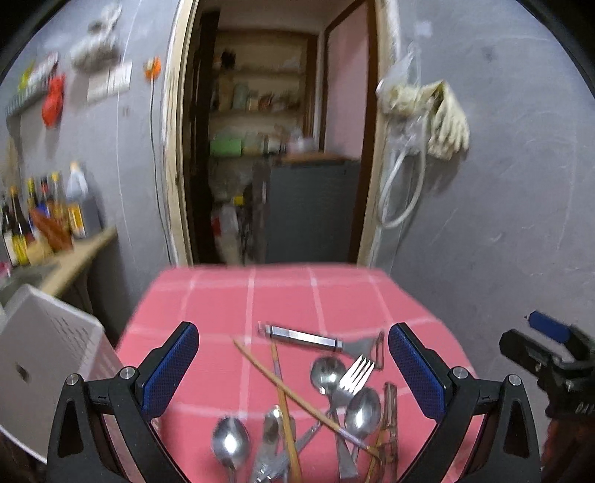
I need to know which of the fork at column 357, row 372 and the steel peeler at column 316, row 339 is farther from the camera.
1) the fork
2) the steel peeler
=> 2
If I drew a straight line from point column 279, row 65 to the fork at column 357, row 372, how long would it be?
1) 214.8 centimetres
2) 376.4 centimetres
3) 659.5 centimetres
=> 1
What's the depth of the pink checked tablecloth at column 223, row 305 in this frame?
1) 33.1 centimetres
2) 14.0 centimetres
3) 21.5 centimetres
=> 1
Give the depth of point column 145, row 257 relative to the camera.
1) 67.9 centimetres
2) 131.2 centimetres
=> 1
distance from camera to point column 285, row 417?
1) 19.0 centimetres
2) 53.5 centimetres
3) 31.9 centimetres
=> 1
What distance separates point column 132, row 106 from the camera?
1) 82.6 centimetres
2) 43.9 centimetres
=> 2
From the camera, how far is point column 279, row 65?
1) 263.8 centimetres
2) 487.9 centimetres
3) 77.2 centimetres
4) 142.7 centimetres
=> 4
